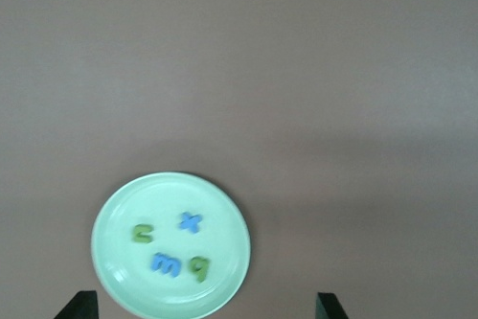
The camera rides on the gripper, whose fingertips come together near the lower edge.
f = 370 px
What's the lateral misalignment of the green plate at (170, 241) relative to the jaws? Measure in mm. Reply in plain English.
To line the gripper up with the green plate at (170, 241), it needs to move 68 millimetres to the left.
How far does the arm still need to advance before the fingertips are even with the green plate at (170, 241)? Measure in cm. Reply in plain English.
To be level with the green plate at (170, 241), the gripper must still advance 32.2 centimetres.
